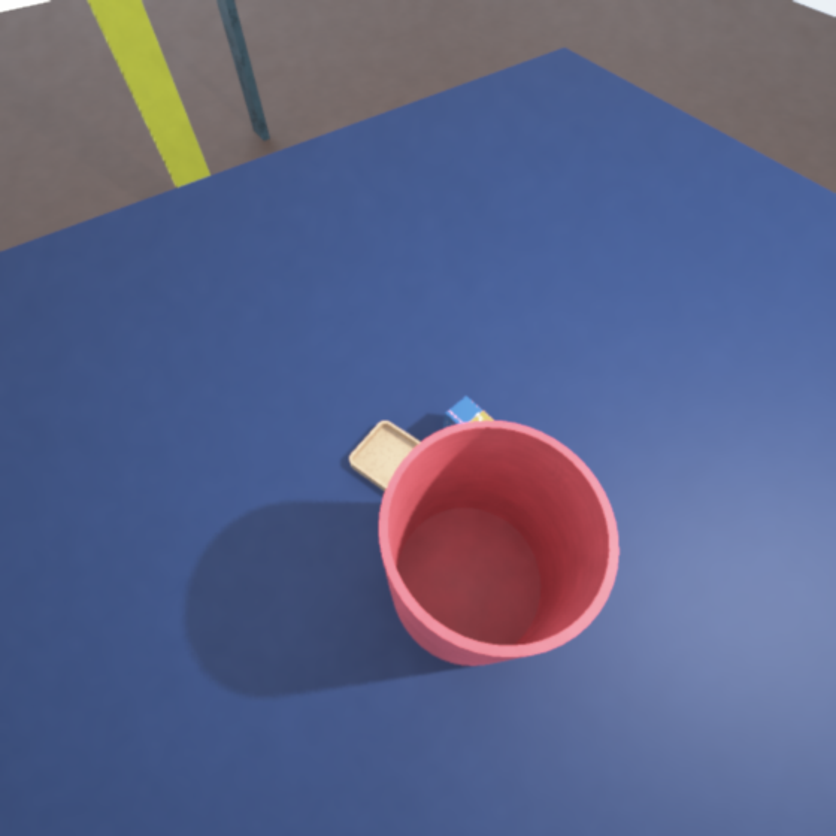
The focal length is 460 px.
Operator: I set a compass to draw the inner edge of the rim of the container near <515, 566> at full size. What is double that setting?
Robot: 11.6 cm
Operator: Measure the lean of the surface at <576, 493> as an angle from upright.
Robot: 0°
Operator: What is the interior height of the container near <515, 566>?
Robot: 14.4 cm
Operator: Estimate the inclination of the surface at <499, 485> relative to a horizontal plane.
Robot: 90°
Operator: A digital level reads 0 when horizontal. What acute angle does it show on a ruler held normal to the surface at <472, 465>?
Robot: 0°
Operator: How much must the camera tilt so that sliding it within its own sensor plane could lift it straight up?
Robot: 60°
